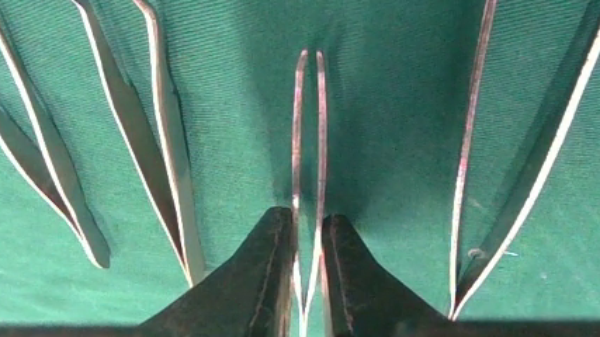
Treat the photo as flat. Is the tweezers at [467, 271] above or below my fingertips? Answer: below
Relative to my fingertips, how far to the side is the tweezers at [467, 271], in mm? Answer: right by 42 millimeters
